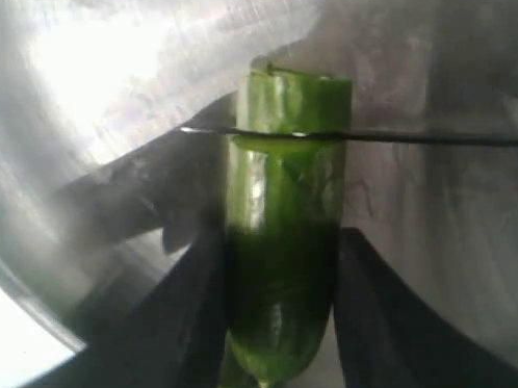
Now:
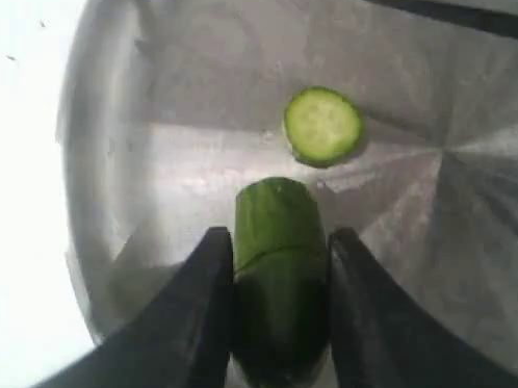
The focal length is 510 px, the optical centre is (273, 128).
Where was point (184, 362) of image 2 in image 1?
on the gripper
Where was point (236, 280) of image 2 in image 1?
on the gripper
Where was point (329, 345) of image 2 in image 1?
on the gripper
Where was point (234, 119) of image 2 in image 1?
out of view
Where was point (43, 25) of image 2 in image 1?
out of view
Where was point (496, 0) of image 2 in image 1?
out of view
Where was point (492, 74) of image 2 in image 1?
out of view
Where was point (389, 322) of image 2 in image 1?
on the gripper
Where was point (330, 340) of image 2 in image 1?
on the gripper
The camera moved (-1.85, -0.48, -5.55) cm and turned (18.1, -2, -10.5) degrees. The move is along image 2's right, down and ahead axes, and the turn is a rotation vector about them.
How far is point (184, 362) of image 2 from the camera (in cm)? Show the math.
Match in image 1: it moves with the camera, so can't triangulate
Depth by eye: about 6.7 cm
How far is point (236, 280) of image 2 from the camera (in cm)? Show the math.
Match in image 1: it moves with the camera, so can't triangulate
Depth by eye: about 11.0 cm
